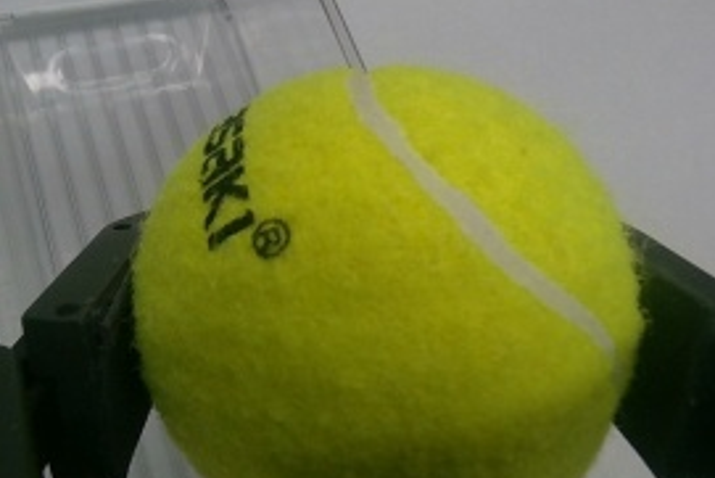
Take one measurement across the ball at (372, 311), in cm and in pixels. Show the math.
Physical size ≈ 5.0 cm
Opposite edges: (135, 321), (636, 302)
Size in pixels = sqrt((636 - 135)^2 + (321 - 302)^2) = 501 px
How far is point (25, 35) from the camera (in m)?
0.220
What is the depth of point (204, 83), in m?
0.226
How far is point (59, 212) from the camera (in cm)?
19.9
